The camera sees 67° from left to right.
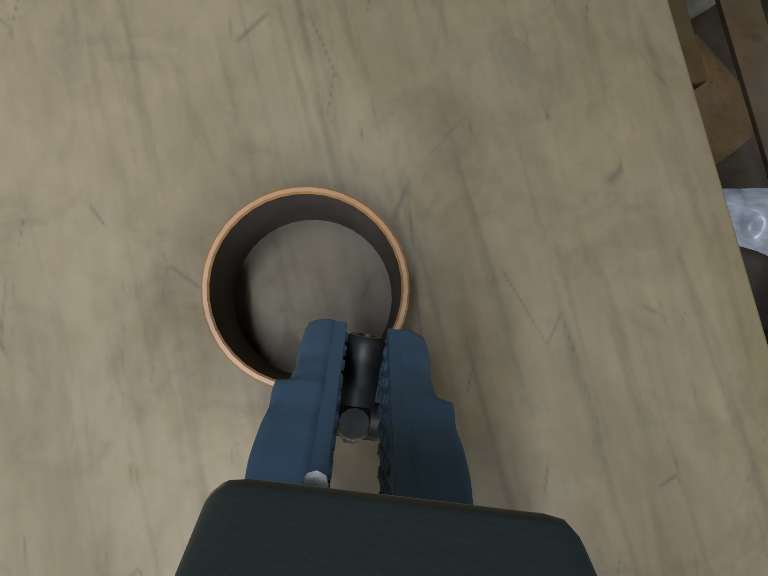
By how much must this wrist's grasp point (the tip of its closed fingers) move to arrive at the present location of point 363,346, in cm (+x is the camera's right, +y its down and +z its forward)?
(0.0, -0.2, -0.9)

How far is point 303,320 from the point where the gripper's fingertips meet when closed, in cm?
9.4

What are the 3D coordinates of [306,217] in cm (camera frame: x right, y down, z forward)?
(-3.4, -3.1, 25.5)

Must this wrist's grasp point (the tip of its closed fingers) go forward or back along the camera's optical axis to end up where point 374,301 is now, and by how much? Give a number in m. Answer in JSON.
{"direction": "forward", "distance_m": 0.092}

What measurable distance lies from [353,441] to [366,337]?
0.030 metres

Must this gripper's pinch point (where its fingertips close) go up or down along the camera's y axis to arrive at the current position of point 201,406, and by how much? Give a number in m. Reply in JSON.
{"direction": "down", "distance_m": 0.033}

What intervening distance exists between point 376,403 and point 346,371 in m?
0.013

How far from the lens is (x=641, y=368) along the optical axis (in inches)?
10.42

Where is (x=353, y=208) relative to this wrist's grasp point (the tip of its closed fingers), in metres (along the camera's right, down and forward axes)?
(-0.006, -0.048, 0.051)

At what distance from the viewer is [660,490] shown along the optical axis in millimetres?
260

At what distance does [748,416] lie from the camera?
266mm

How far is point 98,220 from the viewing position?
0.255 meters

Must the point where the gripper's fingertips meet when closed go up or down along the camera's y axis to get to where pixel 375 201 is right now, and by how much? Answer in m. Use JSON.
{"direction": "up", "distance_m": 0.057}

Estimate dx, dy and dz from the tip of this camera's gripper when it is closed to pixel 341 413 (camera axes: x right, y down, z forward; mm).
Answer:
(-6, 16, -8)

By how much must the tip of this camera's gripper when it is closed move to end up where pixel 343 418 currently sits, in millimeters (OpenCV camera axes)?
(-5, 17, -8)

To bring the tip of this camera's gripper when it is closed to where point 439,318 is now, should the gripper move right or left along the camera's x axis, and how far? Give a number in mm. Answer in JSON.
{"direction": "right", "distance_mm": 31}

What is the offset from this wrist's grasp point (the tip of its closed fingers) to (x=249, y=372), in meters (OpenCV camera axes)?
(-0.042, 0.012, 0.039)

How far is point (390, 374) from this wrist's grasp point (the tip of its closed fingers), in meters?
0.030

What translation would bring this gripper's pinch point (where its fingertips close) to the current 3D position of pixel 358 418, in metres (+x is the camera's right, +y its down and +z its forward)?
(-0.001, 0.018, -0.008)
